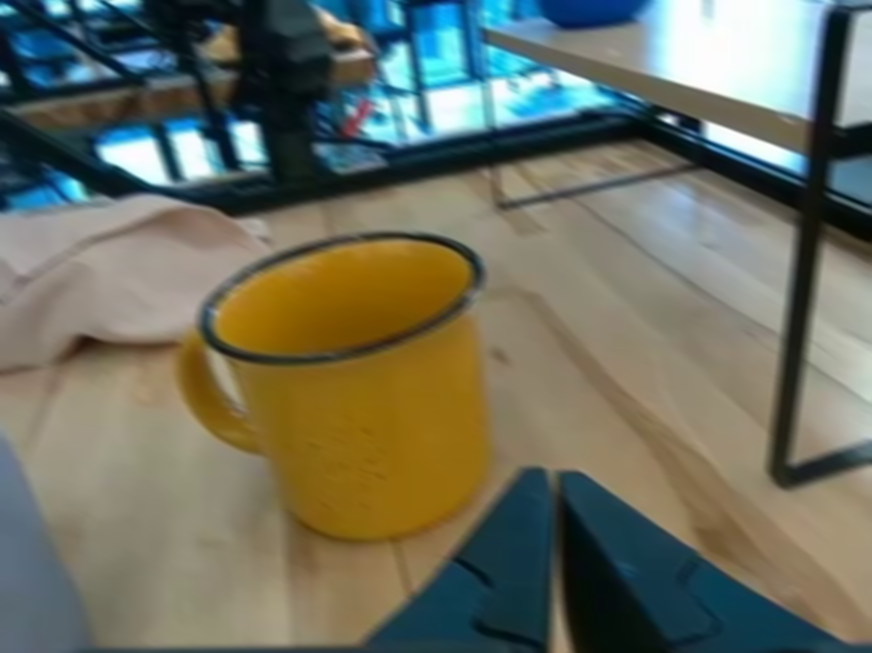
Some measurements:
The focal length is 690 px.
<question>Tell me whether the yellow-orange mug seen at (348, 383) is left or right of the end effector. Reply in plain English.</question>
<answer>To reach the yellow-orange mug seen at (348, 383), the hand has to go left.</answer>
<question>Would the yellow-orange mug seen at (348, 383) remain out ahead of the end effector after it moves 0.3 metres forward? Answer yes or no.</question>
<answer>no</answer>
